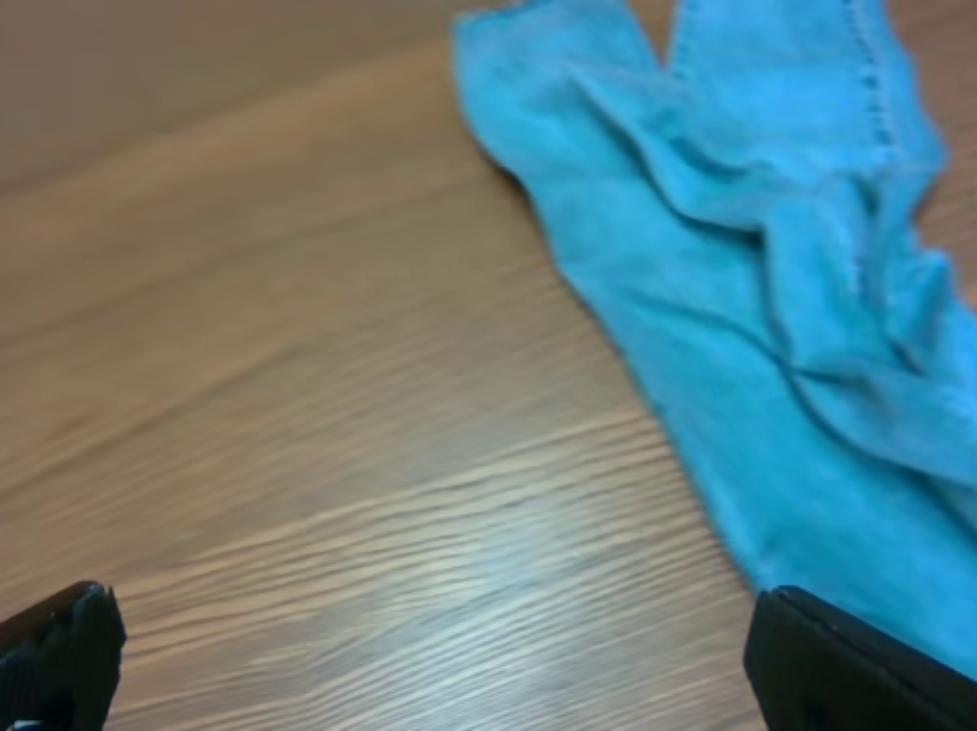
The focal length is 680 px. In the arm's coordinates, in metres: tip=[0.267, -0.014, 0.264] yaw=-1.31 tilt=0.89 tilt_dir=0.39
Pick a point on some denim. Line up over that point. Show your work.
Denim: pixel (728, 169)
Spot straight below the gripper: (523, 679)
Error right in the picture ≈ 0.139 m
Error up in the picture ≈ 0.282 m
Picture right, in the arm's axes = (cos(yaw), sin(yaw)) = (cos(-1.31), sin(-1.31)) = (0.258, -0.966)
Picture up, in the arm's axes = (-sin(yaw), cos(yaw)) = (0.966, 0.258)
Move = error right · picture right + error up · picture up = 0.139 · (0.258, -0.966) + 0.282 · (0.966, 0.258) = (0.308, -0.062) m
Goal = tip + move = (0.267, -0.014) + (0.308, -0.062) = (0.575, -0.076) m
Length of the move = √(0.308² + (-0.062)²) = 0.314 m
Lined up to begin with (within 0.02 m)? 0.314 ≥ 0.02, so no
